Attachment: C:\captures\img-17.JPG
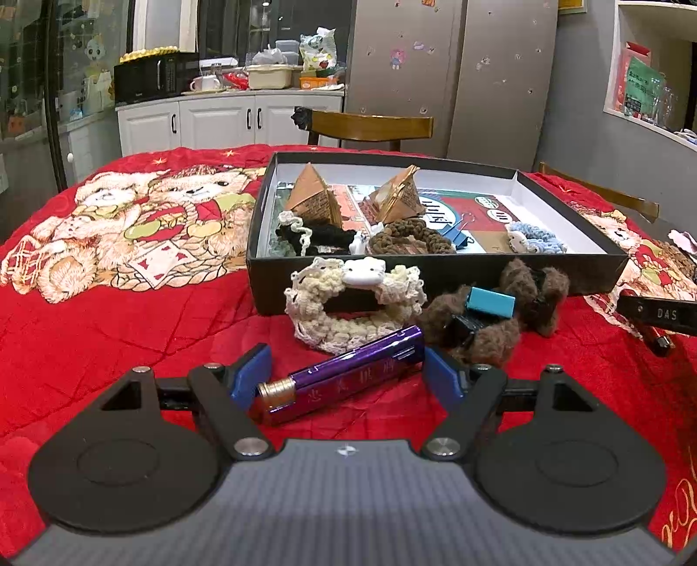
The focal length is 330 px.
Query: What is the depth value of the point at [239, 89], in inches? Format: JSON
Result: {"result_in": 59.5}
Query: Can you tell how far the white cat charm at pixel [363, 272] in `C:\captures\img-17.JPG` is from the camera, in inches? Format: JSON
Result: {"result_in": 6.4}
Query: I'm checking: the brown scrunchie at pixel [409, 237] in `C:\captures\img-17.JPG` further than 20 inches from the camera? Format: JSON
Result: {"result": false}
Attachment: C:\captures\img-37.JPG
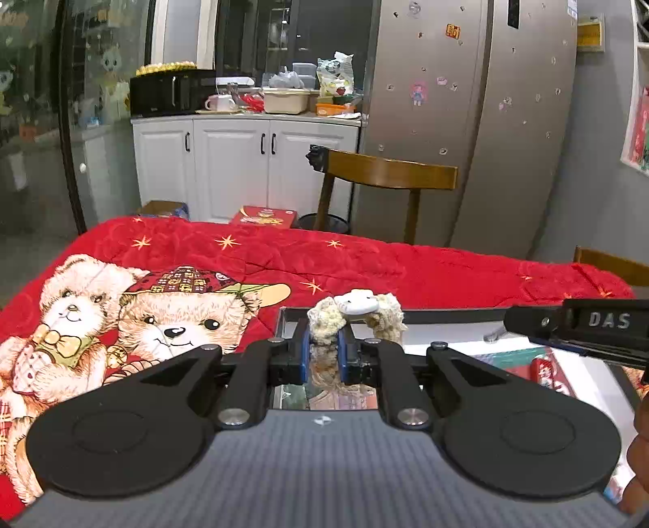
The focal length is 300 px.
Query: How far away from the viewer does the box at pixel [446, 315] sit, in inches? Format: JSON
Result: {"result_in": 9.2}
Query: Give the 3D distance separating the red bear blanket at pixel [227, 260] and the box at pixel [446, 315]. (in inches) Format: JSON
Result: {"result_in": 9.4}
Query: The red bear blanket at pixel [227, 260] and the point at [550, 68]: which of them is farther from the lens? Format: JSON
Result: {"result": "point at [550, 68]"}
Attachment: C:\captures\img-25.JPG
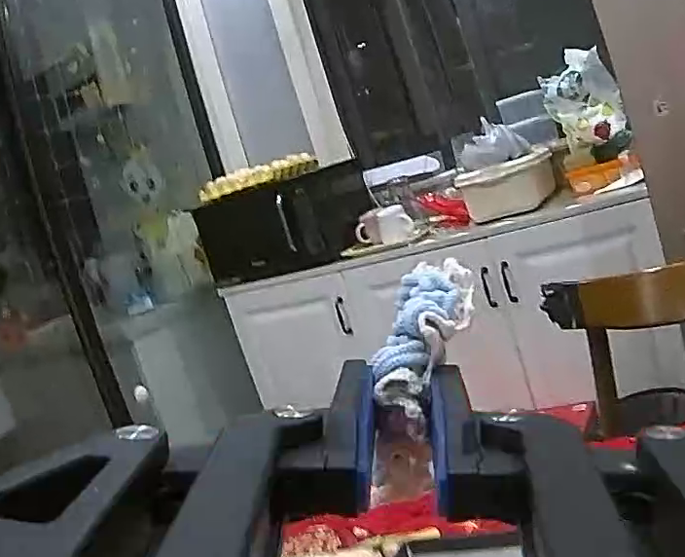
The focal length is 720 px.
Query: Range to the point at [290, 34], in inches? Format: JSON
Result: {"result_in": 92.8}
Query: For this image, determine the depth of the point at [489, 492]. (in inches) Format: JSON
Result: {"result_in": 3.5}
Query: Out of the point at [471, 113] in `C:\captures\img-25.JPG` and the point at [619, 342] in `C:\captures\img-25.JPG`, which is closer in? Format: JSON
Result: {"result": "point at [619, 342] in `C:\\captures\\img-25.JPG`"}
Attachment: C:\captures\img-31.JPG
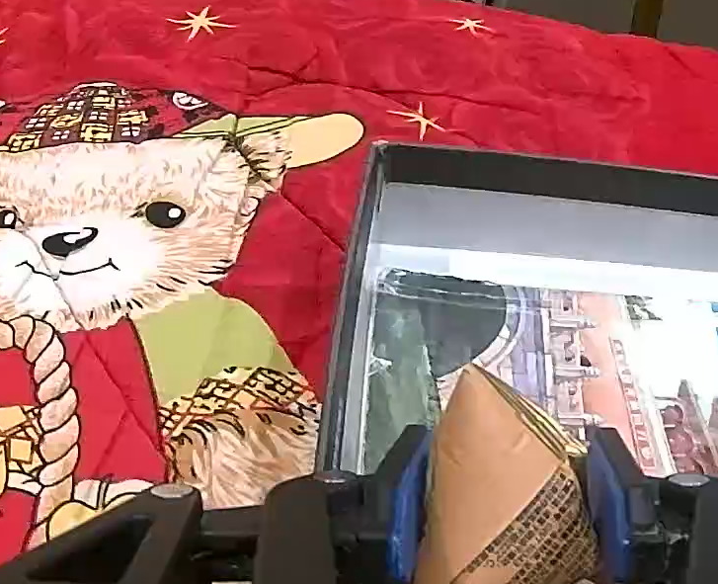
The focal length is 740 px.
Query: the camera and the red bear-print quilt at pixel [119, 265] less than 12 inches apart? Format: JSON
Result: {"result": true}
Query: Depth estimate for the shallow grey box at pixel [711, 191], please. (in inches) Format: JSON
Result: {"result_in": 8.5}
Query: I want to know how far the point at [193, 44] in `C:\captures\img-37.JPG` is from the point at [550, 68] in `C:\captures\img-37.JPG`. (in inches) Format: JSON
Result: {"result_in": 80.0}
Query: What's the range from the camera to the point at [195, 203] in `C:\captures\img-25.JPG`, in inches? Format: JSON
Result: {"result_in": 95.6}
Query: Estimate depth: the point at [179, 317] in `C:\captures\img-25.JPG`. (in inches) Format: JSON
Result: {"result_in": 90.2}
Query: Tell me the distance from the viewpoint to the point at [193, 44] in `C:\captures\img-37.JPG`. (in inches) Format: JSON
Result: {"result_in": 59.2}
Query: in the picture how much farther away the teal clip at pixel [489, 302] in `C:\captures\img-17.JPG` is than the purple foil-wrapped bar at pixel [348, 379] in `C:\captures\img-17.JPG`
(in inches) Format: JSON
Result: {"result_in": 1.0}
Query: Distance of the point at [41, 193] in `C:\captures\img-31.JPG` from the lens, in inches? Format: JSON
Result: {"result_in": 10.1}
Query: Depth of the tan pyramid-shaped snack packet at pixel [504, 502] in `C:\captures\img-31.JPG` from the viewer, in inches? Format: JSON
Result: {"result_in": 4.7}
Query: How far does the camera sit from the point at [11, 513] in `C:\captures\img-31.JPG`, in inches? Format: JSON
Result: {"result_in": 6.7}
